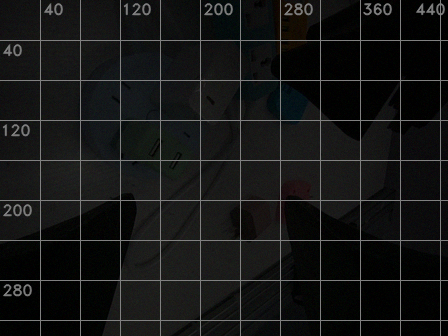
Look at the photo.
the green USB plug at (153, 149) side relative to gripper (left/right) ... left
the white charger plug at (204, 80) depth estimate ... 18 centimetres
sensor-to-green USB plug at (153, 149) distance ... 18 centimetres
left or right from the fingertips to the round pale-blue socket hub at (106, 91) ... left
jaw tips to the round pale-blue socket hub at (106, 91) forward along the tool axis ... 8 centimetres
